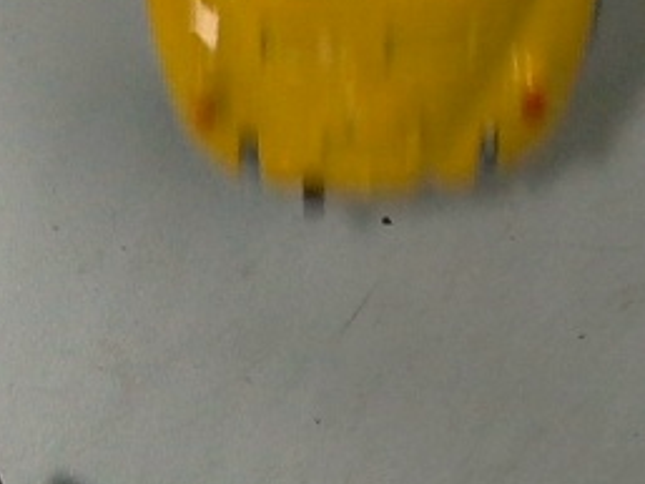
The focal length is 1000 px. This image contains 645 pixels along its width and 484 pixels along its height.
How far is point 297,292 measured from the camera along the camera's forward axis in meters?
0.113

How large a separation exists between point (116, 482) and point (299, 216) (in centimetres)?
3.6

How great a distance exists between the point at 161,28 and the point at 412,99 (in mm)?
25

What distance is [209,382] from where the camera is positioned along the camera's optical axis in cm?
11.2

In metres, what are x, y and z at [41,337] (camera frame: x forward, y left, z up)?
(0.111, 0.032, -0.011)

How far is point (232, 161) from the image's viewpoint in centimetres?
10.1

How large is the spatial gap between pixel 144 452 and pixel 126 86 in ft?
0.136

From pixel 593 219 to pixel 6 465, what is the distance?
7.2 cm

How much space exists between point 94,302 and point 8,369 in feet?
0.040

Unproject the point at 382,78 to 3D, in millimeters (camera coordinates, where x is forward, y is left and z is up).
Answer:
(93, -5, 15)

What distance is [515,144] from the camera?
10.2 cm

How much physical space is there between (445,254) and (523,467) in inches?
1.00

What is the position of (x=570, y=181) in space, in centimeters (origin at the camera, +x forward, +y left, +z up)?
(11.6, -2.9, 0.7)

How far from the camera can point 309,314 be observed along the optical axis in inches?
4.46

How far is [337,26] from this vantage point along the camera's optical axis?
0.090m

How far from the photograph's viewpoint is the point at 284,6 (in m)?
0.090

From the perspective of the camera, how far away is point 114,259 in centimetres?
11.2

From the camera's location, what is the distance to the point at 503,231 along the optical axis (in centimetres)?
11.5
